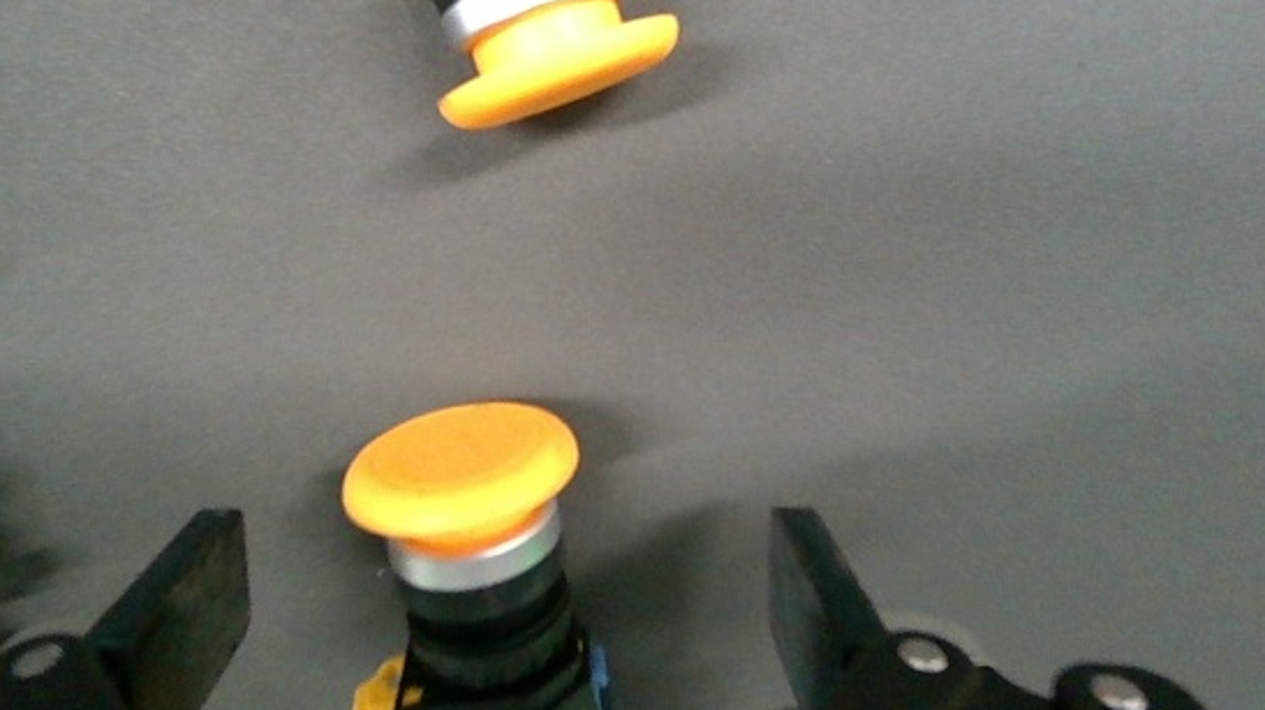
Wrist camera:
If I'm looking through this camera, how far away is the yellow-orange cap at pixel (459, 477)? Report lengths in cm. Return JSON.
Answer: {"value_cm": 14.1}
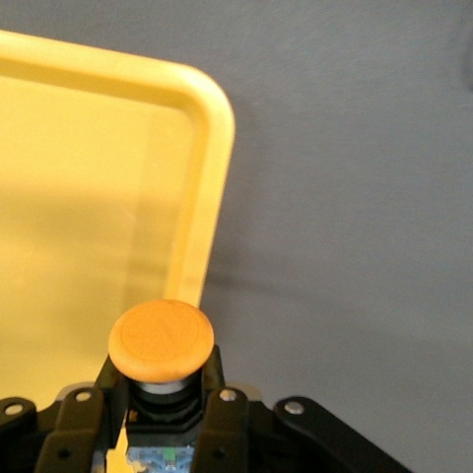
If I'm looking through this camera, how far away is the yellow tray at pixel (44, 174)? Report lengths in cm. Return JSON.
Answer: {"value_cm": 25.9}
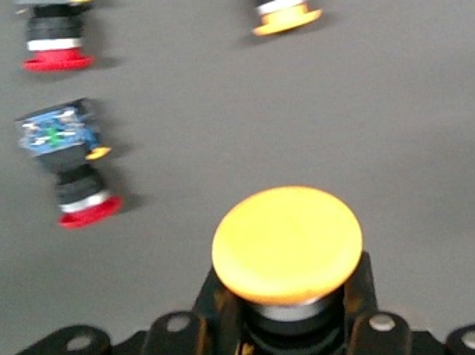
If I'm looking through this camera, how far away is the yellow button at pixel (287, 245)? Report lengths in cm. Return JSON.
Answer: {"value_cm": 13.4}
